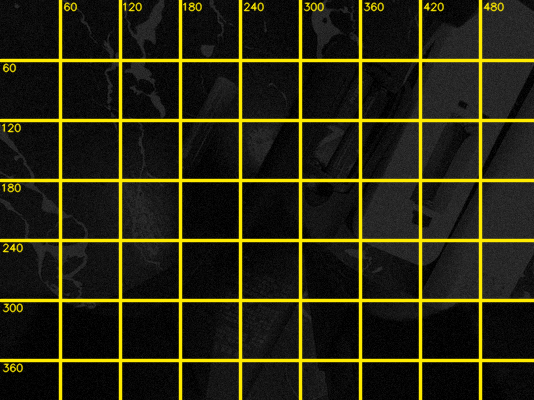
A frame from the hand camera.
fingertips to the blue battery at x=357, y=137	6 centimetres
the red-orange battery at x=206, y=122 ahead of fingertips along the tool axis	4 centimetres
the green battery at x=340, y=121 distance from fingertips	6 centimetres
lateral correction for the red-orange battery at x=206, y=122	left
